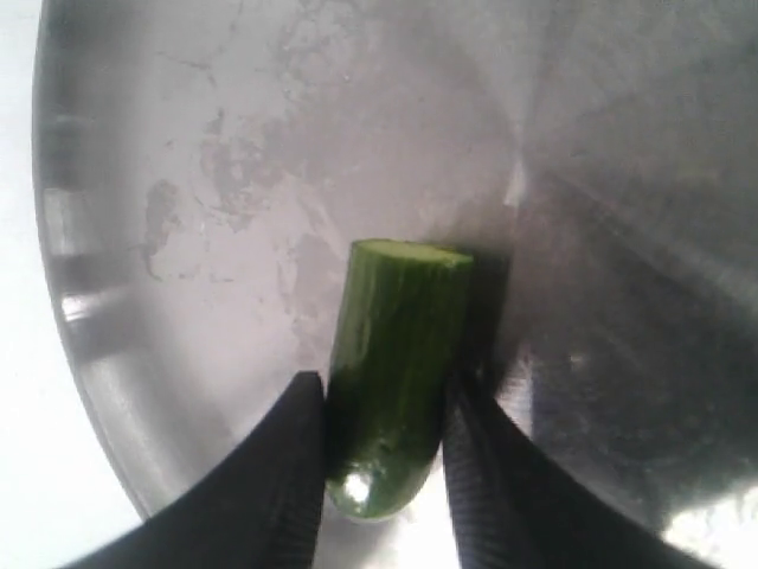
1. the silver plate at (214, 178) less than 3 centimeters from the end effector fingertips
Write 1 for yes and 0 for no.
0
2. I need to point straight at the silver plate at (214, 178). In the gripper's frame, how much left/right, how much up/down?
left: 1.7 inches, up: 1.5 inches
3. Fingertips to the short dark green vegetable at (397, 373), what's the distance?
approx. 0.6 inches
